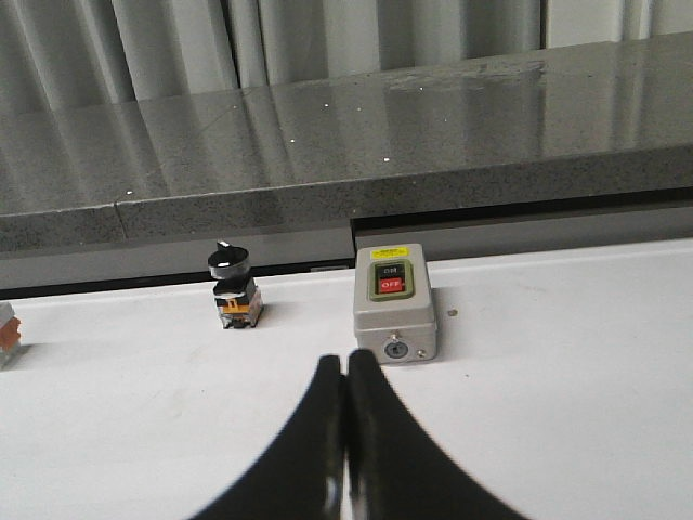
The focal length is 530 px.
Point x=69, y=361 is 0mm above the tabletop.
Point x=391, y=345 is 20mm above the tabletop.
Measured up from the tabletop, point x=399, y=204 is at 67mm.
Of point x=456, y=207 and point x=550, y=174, point x=456, y=207 is lower.
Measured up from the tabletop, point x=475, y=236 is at 21mm.
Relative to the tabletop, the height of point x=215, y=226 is 65mm.
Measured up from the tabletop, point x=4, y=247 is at 64mm.
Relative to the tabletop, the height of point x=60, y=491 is 0mm.
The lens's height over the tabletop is 253mm.
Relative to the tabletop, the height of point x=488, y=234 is 22mm.
